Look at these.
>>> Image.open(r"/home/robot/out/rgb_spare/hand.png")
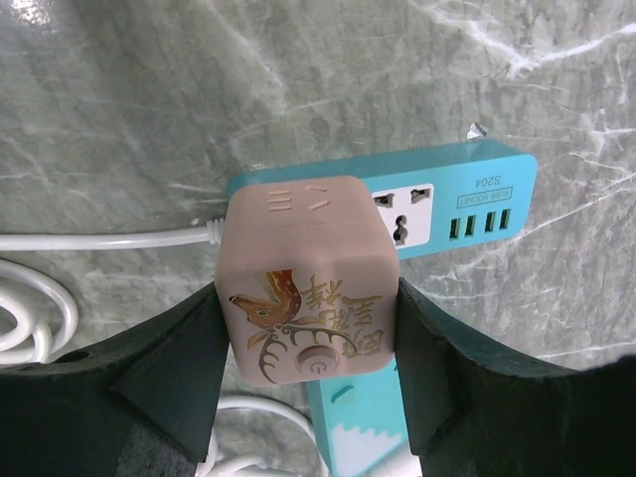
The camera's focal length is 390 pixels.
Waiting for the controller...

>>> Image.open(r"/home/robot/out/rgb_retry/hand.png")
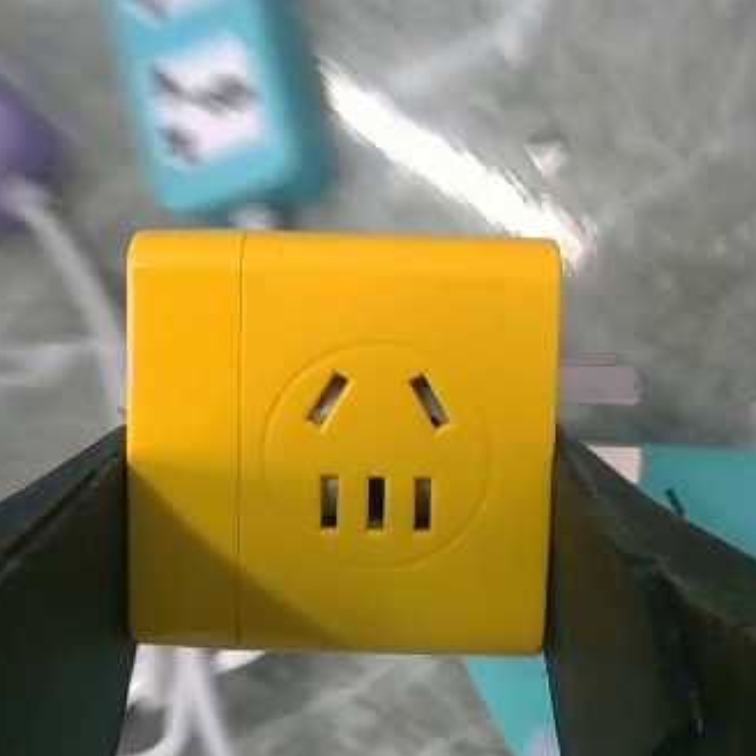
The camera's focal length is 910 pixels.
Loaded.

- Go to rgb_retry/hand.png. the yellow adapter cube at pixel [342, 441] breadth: 5.9 cm.
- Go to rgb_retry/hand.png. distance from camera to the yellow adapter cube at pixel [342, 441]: 12.5 cm.
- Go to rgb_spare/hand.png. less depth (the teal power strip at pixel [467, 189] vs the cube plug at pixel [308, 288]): The cube plug.
